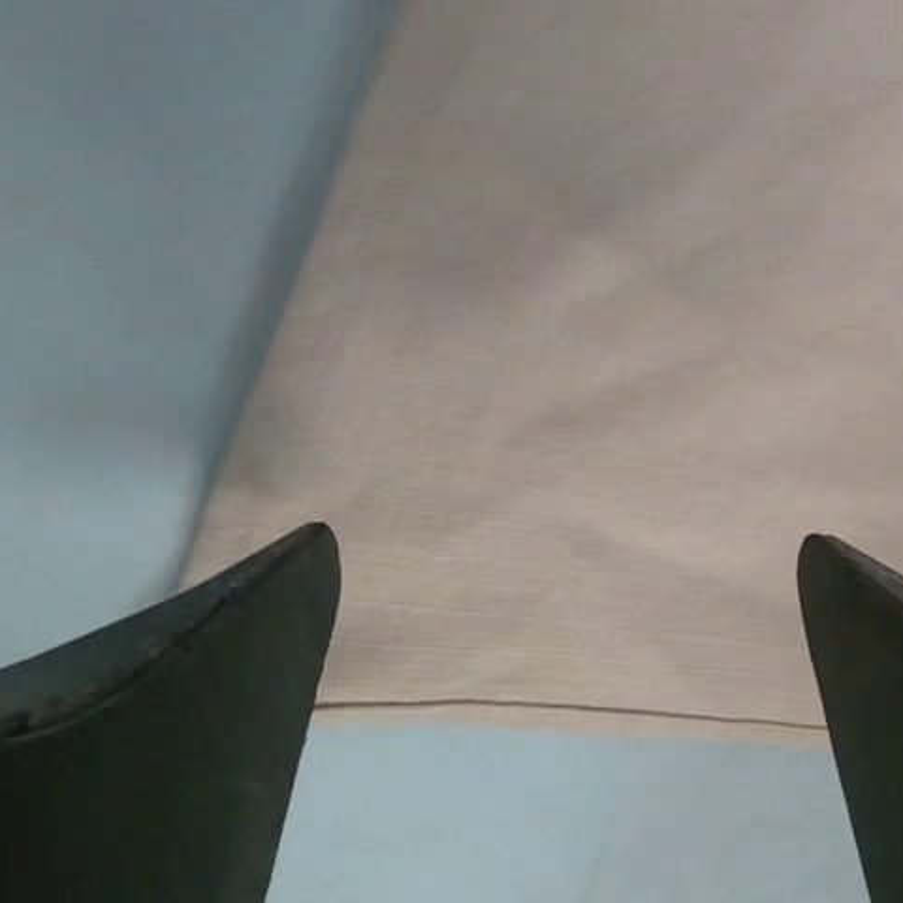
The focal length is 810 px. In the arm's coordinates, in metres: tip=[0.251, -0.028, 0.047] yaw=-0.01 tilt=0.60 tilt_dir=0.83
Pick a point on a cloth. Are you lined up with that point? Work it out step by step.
Cloth: at (888, 273)
Going straight down, the gripper lands at: (493, 464)
Gap right in the picture: about 0.106 m
Gap up in the picture: about 0.033 m
Picture right, in the arm's axes = (cos(yaw), sin(yaw)) = (cos(-0.01), sin(-0.01)) = (1.000, -0.010)
Picture up, in the arm's axes = (-sin(yaw), cos(yaw)) = (0.010, 1.000)
Move = gap right * picture right + gap up * picture up = 0.106 * (1.000, -0.010) + 0.033 * (0.010, 1.000) = (0.106, 0.032) m
Goal = tip + move = (0.251, -0.028) + (0.106, 0.032) = (0.357, 0.004) m
Length of the move = sqrt(0.106^2 + 0.032^2) = 0.111 m
Lined up (within 0.02 m)? 0.111 >= 0.02, so no
